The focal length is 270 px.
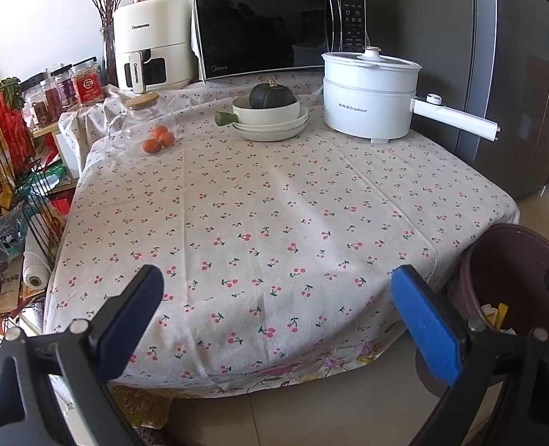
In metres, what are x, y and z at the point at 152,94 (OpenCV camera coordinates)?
(-0.287, -0.291, 0.534)

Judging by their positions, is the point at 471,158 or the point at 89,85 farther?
the point at 89,85

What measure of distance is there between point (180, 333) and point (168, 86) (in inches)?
26.20

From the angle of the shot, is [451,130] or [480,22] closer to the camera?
[480,22]

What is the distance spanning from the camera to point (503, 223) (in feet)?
1.130

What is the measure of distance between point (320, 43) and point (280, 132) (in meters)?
0.308

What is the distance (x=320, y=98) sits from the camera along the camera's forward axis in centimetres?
71.7

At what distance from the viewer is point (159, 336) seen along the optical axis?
25.0 cm

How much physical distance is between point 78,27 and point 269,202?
0.966 metres

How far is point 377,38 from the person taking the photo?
2.506 ft

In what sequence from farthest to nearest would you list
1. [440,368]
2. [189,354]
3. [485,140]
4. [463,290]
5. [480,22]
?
[485,140] > [480,22] > [463,290] > [189,354] > [440,368]

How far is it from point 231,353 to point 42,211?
45.2 centimetres

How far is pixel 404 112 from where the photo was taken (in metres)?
0.500

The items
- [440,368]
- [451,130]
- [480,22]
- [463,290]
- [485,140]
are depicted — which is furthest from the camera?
[451,130]

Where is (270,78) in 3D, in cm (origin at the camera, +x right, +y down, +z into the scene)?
(-1.0, -38.8, 65.9)

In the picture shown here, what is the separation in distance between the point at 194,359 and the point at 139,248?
0.175 metres

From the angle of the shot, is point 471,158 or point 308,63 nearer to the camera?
point 471,158

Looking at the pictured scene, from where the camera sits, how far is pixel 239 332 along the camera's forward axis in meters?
0.268

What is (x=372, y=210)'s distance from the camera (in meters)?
0.368

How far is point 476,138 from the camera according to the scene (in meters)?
0.511

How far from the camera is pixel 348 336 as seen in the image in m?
0.330

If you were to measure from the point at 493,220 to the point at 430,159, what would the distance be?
0.669ft

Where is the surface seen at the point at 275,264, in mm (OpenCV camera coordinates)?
(1, 49, 319)
